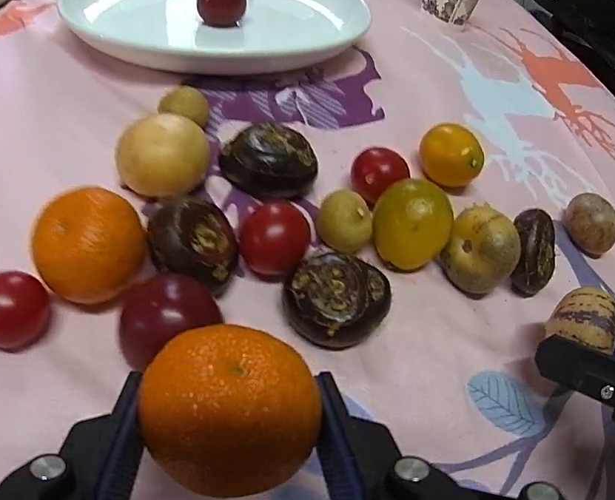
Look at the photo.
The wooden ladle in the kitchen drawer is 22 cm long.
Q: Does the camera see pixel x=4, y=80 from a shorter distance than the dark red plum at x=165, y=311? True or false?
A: False
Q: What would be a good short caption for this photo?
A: A robot gripper picks an orange fruit from a colourful spread.
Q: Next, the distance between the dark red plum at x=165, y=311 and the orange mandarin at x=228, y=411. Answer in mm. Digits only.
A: 60
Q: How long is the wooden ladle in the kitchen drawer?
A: 22 cm
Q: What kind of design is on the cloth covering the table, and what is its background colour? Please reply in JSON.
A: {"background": "pink", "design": "printed leaves, branches and animal-like shapes"}
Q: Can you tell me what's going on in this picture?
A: A black gripper holds an orange citrus fruit above a pink patterned tablecloth scattered with small red, yellow, orange and dark brown produce, with a pale plate at the back.
